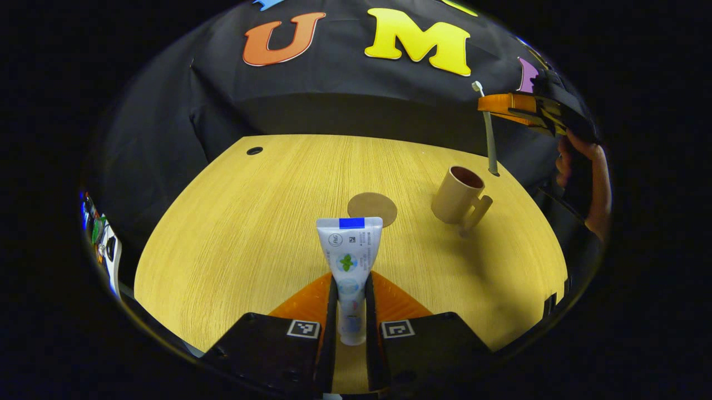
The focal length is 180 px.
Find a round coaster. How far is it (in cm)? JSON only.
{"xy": [372, 208], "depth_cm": 34.6}
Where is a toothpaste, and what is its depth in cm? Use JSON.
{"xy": [349, 261], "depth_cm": 11.9}
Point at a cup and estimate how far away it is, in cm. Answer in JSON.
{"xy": [457, 195], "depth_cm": 26.6}
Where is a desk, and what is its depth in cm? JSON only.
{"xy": [233, 233], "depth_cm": 27.7}
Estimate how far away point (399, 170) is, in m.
0.443
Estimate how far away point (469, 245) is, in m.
0.287
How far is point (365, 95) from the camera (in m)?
0.446
